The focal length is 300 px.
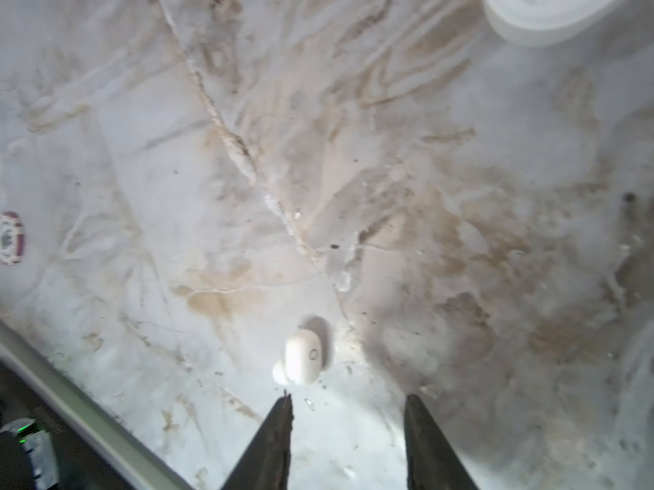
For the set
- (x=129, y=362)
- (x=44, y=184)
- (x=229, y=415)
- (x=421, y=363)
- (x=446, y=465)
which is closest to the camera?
(x=446, y=465)

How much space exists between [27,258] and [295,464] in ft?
0.843

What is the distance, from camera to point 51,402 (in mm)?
238

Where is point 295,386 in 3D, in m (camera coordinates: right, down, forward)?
(-0.014, 0.062, 0.142)

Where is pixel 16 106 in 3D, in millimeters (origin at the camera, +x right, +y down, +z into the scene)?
(-241, -101, 249)

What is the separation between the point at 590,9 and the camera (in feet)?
0.238

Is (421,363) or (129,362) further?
(129,362)

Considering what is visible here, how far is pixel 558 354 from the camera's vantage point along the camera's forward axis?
0.310 ft

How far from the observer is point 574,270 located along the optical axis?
0.301 ft

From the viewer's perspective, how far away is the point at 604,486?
9.0 cm

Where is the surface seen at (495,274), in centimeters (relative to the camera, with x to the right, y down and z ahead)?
(6.0, 1.0, 10.2)

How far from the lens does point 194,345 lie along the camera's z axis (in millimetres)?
170

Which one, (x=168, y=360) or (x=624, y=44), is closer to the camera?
(x=624, y=44)

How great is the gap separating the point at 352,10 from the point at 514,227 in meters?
0.105

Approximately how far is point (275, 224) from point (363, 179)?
4.7 cm

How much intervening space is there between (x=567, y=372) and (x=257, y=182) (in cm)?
14.2

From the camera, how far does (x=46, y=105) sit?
0.754 ft

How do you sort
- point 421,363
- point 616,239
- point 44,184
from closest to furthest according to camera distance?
point 616,239, point 421,363, point 44,184

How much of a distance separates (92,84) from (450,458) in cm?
26.8

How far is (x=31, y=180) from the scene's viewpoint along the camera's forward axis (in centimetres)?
24.3

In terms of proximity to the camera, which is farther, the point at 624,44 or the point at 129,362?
the point at 129,362

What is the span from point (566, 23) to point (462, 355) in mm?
102

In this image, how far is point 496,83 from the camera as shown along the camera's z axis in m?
0.100
